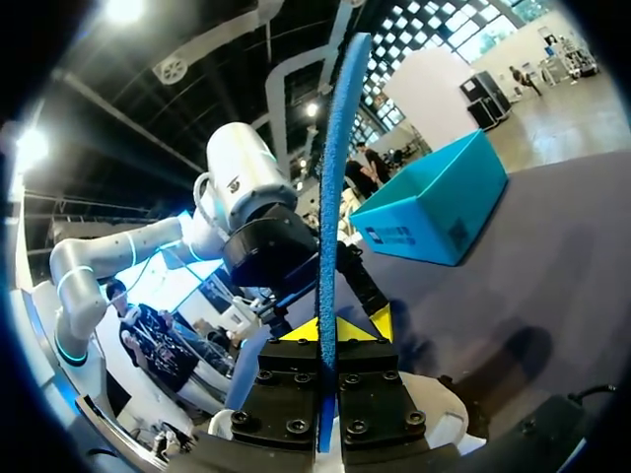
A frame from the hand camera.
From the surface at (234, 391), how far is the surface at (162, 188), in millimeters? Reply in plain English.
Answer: 6427 mm or so.
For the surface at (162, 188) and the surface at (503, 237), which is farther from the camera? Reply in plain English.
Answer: The surface at (162, 188) is deeper.
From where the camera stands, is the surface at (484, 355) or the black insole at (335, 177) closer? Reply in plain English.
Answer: The black insole at (335, 177), it seems.
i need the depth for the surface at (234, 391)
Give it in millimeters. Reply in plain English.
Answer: Looks like 440 mm.
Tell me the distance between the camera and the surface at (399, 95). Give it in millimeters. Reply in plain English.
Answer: Depth: 4575 mm.
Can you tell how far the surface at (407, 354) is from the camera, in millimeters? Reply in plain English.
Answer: The depth is 239 mm.
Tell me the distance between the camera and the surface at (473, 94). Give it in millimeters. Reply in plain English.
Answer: The surface at (473, 94) sits about 3180 mm away.
